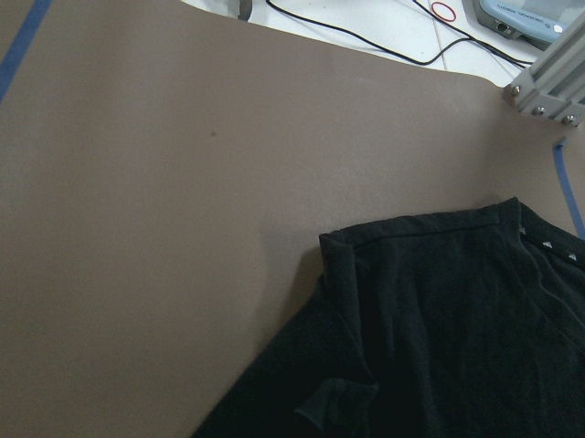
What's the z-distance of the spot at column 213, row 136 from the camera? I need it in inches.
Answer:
10.3
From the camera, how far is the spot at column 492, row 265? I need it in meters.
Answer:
0.271
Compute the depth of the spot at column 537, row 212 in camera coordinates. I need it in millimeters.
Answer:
314
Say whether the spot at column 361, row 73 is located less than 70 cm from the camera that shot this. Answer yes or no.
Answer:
Yes
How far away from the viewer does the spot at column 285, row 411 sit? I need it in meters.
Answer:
0.193
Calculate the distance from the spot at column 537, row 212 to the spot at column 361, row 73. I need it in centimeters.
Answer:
16.8
